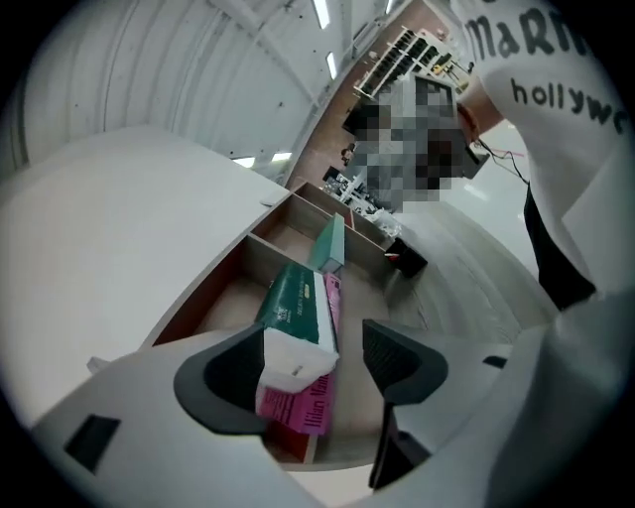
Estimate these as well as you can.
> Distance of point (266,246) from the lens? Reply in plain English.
The camera is separated from point (266,246) by 29.0 centimeters.
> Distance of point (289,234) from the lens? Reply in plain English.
The camera is separated from point (289,234) by 57.3 centimeters.
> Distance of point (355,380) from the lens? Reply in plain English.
The camera is separated from point (355,380) by 30.6 centimeters.
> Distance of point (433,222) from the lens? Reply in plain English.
The camera is separated from point (433,222) by 54.3 centimeters.
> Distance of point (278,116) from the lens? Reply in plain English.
The camera is separated from point (278,116) by 259.8 centimeters.
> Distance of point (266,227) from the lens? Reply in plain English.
The camera is separated from point (266,227) by 42.9 centimeters.
